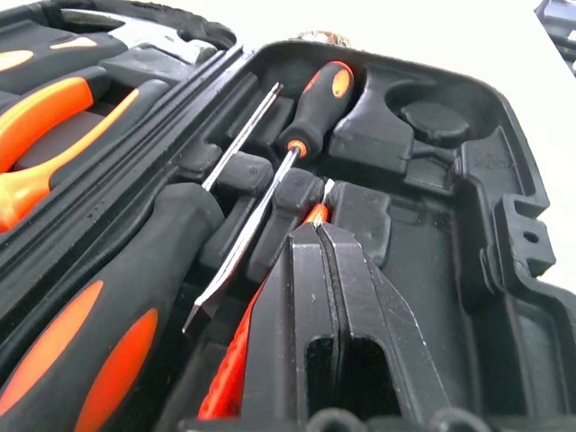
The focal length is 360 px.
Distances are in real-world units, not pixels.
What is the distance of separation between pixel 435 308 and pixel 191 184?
0.091m

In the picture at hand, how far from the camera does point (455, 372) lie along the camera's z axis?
106mm

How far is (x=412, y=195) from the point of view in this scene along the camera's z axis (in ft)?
0.494

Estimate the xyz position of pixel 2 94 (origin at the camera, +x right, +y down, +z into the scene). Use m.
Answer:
(-0.120, -0.053, 0.147)

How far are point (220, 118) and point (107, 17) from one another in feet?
0.434

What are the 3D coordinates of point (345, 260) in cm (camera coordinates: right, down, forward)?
(1.2, 0.8, 7.2)

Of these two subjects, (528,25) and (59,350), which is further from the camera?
(528,25)

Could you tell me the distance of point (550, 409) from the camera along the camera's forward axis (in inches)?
3.25

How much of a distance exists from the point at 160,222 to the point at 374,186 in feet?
0.300

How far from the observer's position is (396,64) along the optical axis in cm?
20.2

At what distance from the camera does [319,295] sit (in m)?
0.064

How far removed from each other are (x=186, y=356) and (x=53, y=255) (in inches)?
1.76

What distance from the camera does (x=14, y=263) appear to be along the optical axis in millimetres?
91

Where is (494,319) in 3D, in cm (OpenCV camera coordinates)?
(6.2, 3.0, 10.7)

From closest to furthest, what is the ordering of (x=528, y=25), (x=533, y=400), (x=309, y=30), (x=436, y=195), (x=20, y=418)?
1. (x=20, y=418)
2. (x=533, y=400)
3. (x=436, y=195)
4. (x=309, y=30)
5. (x=528, y=25)

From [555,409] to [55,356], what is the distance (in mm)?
112

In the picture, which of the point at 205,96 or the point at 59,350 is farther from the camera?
the point at 205,96

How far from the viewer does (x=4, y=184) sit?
0.361ft

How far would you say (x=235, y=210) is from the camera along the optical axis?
0.121 m

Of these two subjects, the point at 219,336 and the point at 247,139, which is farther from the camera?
the point at 247,139

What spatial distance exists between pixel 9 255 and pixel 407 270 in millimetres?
121

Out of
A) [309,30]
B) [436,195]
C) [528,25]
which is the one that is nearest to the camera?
[436,195]

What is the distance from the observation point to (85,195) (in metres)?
0.109
